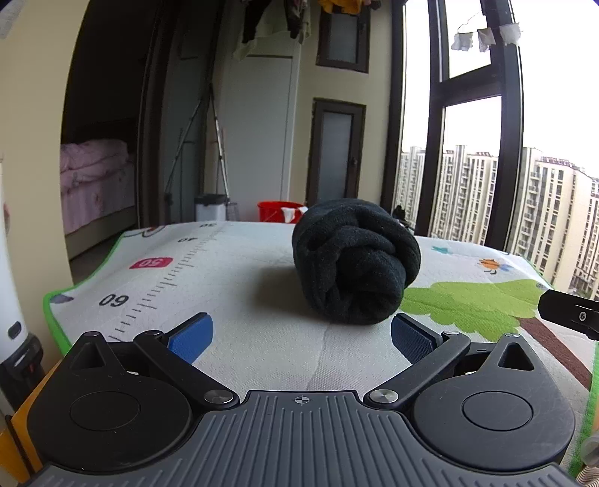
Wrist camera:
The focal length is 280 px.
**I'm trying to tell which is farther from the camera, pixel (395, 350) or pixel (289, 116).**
Pixel (289, 116) is further.

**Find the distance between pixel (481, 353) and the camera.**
Its depth is about 0.080 meters.

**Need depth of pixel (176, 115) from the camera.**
Roughly 1.812 meters from the viewpoint.

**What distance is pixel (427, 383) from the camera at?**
0.065 meters or so.

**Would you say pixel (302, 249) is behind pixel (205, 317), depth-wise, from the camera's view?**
yes

